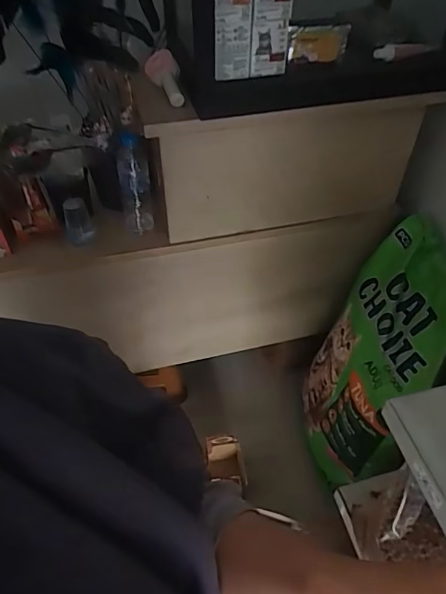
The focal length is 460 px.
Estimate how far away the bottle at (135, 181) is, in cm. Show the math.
Edge pixels: (127, 130), (141, 234)
True size ≈ 21.8 cm
Size in pixels = sqrt((141 - 127)^2 + (234 - 130)^2) = 105 px
Depth = focal length * true size / size in pixels = 460 * 21.8 / 105 = 95.5 cm
